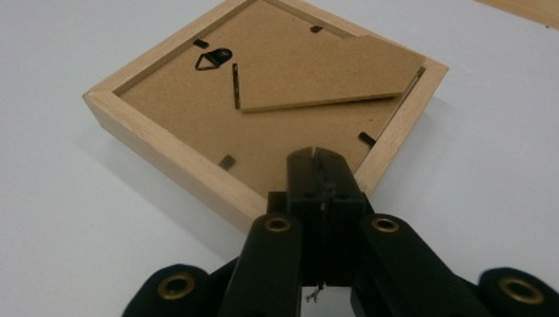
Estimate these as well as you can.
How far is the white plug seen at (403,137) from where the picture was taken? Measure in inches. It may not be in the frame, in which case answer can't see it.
can't see it
